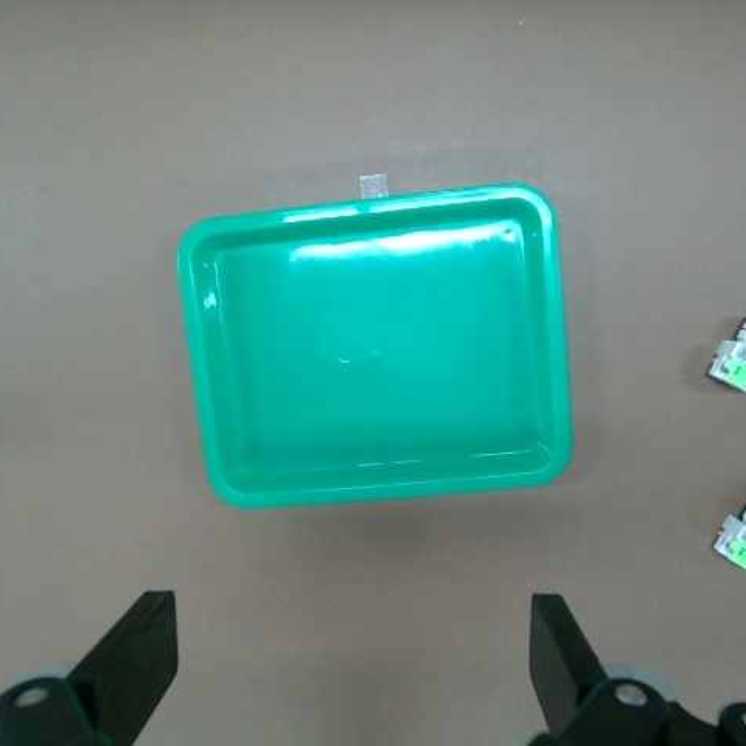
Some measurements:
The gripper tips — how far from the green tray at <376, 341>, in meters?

0.405 meters

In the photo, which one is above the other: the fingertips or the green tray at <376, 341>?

the green tray at <376, 341>

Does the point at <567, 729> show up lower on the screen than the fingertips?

yes

